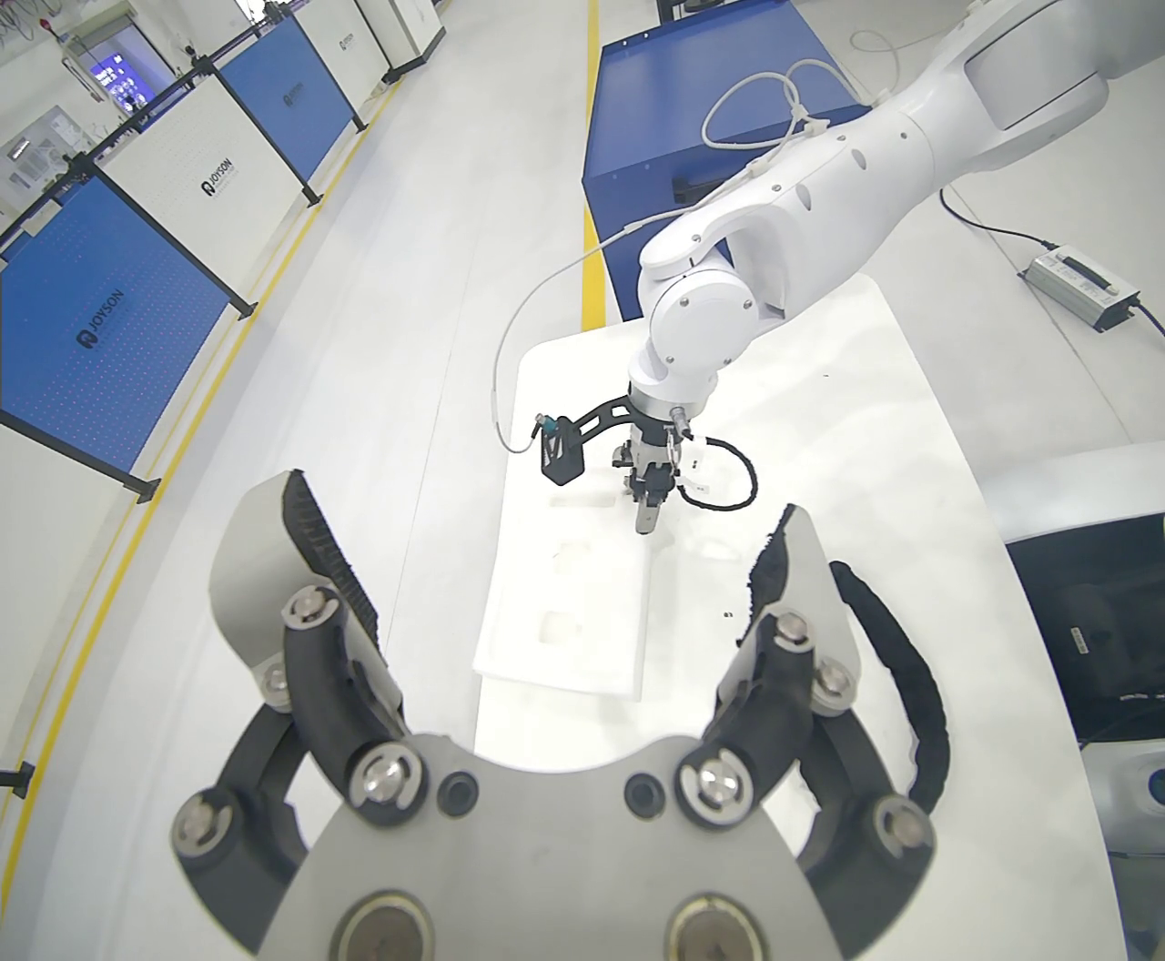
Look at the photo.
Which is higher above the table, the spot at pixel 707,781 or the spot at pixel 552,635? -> Of the spot at pixel 707,781 and the spot at pixel 552,635, the spot at pixel 707,781 is higher.
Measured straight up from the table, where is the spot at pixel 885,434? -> The spot at pixel 885,434 is 0.0 cm above the table.
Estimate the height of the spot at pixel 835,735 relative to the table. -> The spot at pixel 835,735 is 43.5 cm above the table.
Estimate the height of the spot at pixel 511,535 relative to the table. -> Relative to the table, the height of the spot at pixel 511,535 is 3.8 cm.
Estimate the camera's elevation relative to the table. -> The camera is 53.4 cm above the table.
